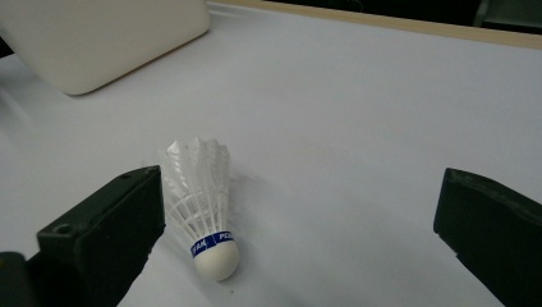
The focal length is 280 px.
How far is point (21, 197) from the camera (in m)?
0.237
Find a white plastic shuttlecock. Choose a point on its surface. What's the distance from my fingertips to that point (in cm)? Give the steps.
Where the fingertips would meet: at (292, 169), depth: about 11.2 cm
White plastic shuttlecock: at (194, 161), depth: about 16.9 cm
Ahead = object depth - fingertip depth = 16.9 - 11.2 = 5.7 cm
Right of the fingertips: about -5.5 cm
Down from the fingertips: about -0.1 cm
Straight-line distance = sqrt(ahead^2 + right^2 + down^2) = sqrt(5.7^2 + (-5.5)^2 + (-0.1)^2) = 7.9 cm
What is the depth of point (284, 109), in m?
0.273
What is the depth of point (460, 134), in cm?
21.5
